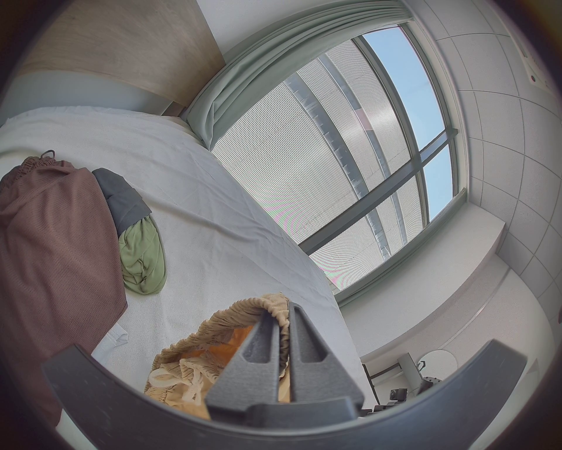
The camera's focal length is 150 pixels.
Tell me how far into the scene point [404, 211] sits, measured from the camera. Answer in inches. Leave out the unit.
58.3
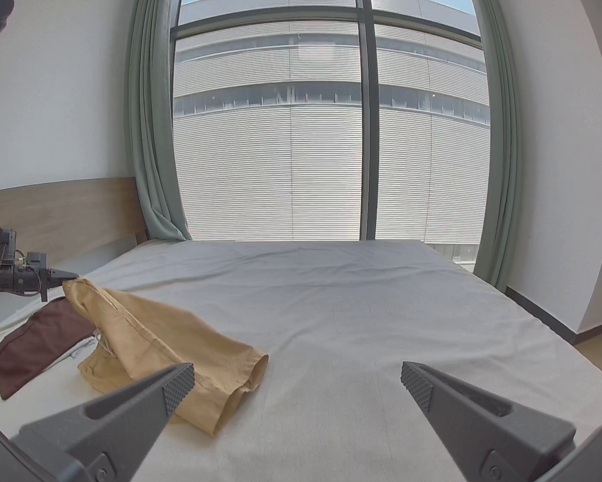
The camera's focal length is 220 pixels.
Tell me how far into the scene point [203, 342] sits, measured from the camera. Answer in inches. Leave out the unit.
16.3
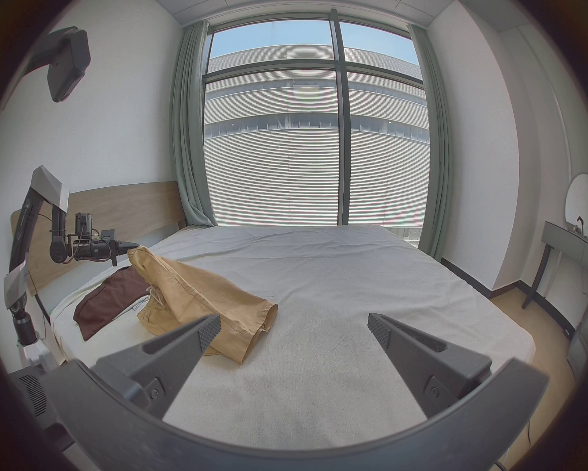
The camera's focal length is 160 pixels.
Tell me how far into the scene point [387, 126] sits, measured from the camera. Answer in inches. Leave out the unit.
46.3
